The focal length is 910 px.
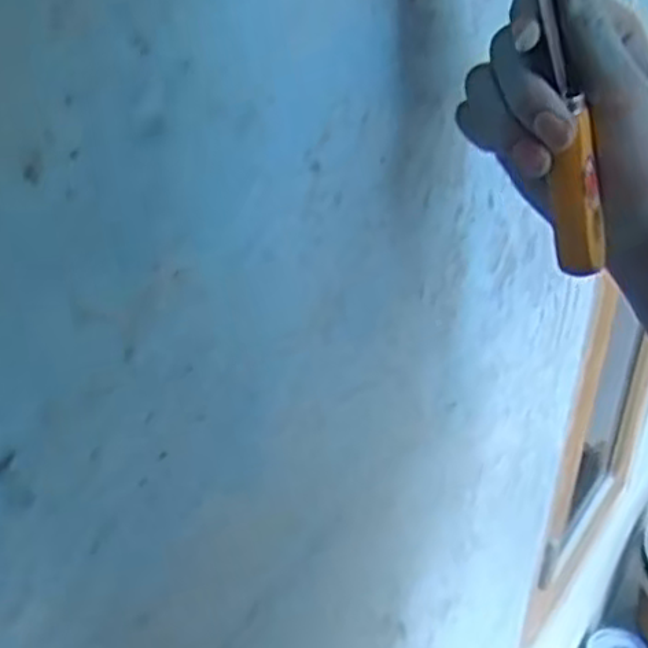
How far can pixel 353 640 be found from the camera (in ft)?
2.009

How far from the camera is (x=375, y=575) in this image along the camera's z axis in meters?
0.590

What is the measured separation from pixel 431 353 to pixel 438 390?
1.67 inches

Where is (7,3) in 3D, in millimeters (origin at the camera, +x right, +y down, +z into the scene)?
(-77, -78, 218)

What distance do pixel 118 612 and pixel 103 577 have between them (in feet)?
0.087

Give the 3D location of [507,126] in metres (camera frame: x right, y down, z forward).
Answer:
(0.079, -0.085, 0.393)

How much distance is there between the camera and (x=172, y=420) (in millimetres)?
343

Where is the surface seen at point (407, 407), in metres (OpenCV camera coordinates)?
(0.050, 0.050, 0.548)

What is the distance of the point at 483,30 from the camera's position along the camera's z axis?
1.487 ft

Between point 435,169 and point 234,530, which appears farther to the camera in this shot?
point 435,169

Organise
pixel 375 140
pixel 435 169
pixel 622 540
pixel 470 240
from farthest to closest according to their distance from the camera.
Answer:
pixel 622 540 > pixel 470 240 > pixel 435 169 > pixel 375 140

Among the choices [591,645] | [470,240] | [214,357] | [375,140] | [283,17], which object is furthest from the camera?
[591,645]

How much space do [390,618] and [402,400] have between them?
201mm

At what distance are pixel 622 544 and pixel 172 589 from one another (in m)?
1.664

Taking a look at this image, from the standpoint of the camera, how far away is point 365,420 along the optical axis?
50.3cm

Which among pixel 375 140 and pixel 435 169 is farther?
pixel 435 169

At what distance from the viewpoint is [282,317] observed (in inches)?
15.20

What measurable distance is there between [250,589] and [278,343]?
0.132 m

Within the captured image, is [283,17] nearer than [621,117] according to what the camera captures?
Yes

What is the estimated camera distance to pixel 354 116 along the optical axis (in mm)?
380

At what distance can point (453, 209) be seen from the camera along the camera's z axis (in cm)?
50.6

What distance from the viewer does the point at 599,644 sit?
1692mm

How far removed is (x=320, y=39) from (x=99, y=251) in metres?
0.124
